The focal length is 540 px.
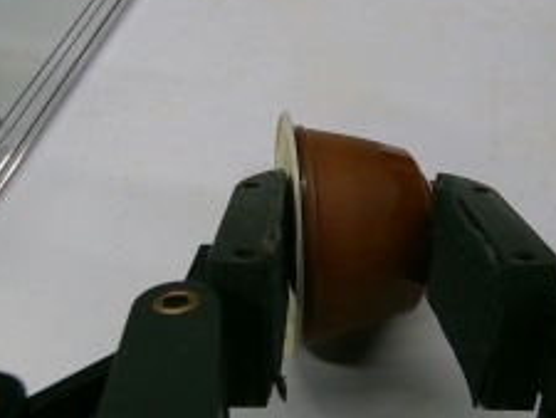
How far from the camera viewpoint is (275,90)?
0.189 metres

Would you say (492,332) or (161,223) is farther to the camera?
(161,223)

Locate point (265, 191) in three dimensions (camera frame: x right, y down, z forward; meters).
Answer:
(-0.002, -0.003, 0.096)

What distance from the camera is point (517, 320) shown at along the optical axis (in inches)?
2.86

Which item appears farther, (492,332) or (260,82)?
(260,82)

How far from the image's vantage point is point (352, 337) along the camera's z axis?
138 mm

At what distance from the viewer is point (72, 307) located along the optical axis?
0.153 metres

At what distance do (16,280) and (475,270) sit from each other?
13.4 cm

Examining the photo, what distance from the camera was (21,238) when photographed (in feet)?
0.554

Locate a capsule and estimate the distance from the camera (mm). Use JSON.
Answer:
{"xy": [354, 241], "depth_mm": 94}

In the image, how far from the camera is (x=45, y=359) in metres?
0.146

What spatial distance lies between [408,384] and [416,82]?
0.103 m

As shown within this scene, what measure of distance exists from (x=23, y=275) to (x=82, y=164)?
4.1cm

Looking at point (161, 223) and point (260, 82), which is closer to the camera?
point (161, 223)

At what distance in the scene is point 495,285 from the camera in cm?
7.3

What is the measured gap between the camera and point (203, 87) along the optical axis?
0.194 metres

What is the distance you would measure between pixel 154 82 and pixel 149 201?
0.053 m

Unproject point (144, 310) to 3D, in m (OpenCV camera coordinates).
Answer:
(-0.017, 0.013, 0.070)
